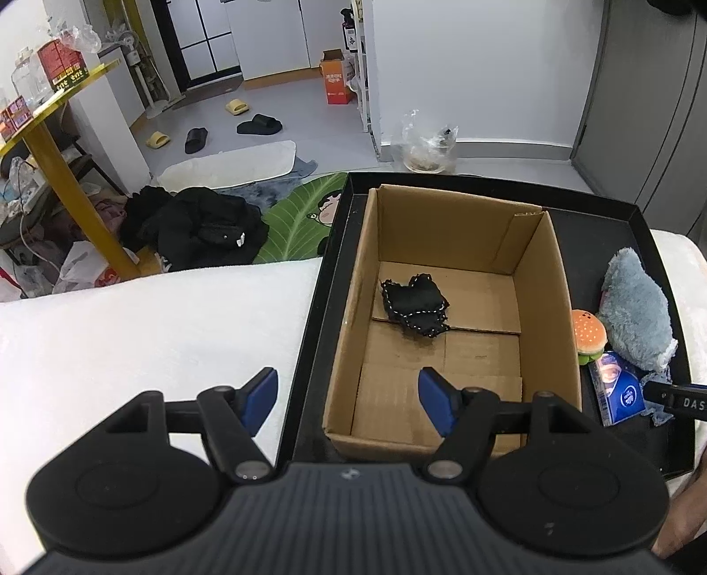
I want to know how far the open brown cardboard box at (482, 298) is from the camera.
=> 28.7 cm.
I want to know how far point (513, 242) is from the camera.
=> 26.4 cm.
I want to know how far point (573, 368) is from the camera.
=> 16.4 cm.
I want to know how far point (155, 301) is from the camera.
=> 33.4 cm.
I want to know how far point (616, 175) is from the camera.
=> 87.6 cm.
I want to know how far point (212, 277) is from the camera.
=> 34.6 cm.
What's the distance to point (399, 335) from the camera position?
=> 27.9 cm.
